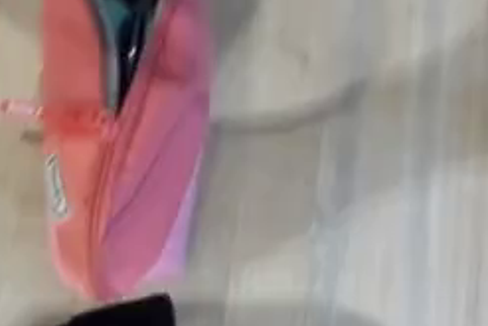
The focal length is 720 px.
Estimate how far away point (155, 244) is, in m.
0.383
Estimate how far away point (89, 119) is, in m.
0.356
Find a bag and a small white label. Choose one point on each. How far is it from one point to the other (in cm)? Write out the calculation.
Bag: at (113, 184), depth ≈ 35.1 cm
Small white label: at (56, 200), depth ≈ 38.0 cm
Difference in the image plane ≈ 3.3 cm
Depth difference = 38.0 - 35.1 = 2.9 cm
Distance = √(difference in the image plane² + depth difference²) = √(3.3² + 2.9²) = 4.4 cm
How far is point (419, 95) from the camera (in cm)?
45.1
